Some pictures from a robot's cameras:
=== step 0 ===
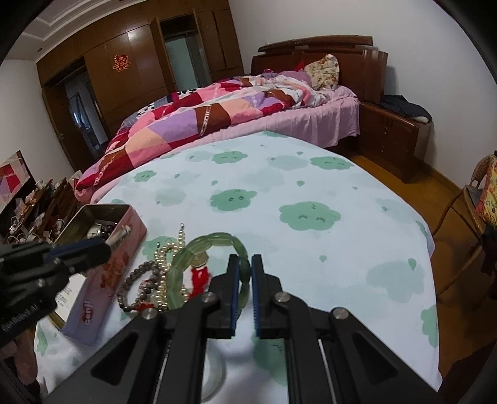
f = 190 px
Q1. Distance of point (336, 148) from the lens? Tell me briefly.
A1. Looks like 126.4cm.

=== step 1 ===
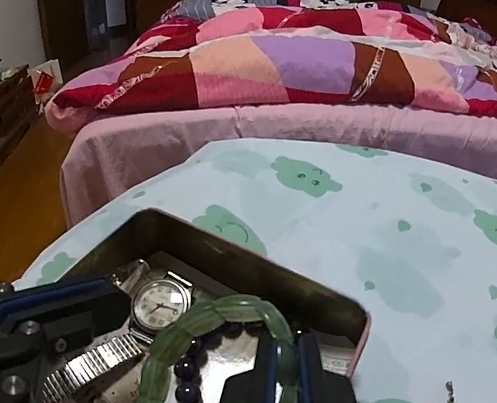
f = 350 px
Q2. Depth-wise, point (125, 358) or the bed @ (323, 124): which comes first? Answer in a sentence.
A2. The closer one is point (125, 358).

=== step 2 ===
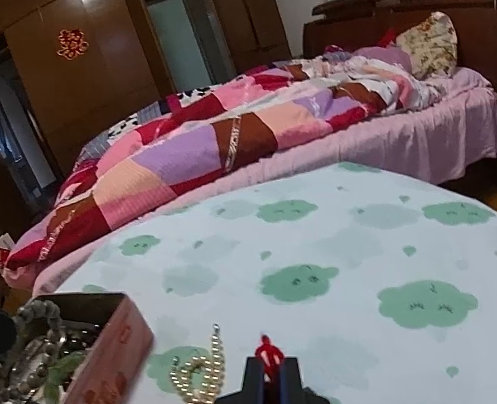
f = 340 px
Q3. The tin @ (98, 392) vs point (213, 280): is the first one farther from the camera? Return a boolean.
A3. False

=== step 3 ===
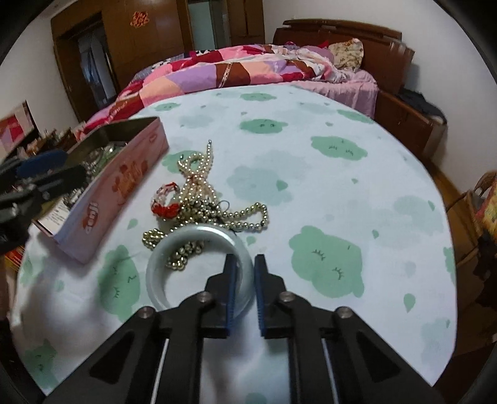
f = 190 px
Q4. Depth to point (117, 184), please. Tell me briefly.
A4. Approximately 16.5cm.

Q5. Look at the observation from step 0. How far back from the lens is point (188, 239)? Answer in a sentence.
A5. The camera is 22.8cm from point (188, 239).

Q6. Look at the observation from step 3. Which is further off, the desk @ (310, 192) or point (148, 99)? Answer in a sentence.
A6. Point (148, 99) is further.

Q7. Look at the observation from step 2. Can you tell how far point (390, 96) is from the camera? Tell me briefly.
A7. 116.4cm or so.

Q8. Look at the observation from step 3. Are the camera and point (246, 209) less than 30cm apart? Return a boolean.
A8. True

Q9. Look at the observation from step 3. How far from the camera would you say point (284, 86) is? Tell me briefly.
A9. About 34.4cm from the camera.

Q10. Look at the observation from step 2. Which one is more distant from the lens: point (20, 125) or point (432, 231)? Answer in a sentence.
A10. It's point (20, 125).

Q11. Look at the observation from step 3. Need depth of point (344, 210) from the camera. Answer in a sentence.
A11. That's 14.6cm.

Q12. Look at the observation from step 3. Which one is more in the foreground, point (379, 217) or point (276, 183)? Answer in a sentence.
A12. That would be point (379, 217).

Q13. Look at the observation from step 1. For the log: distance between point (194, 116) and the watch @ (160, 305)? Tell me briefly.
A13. About 63.2cm apart.

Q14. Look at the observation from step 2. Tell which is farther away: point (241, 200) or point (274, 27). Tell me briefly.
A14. point (274, 27)

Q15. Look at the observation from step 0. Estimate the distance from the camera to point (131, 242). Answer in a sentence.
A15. The depth is 22.2cm.

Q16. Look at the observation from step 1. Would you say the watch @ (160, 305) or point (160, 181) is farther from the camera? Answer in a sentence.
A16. Point (160, 181) sits farther back.

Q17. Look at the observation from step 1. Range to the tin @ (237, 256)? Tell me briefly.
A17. 19.1cm from the camera.

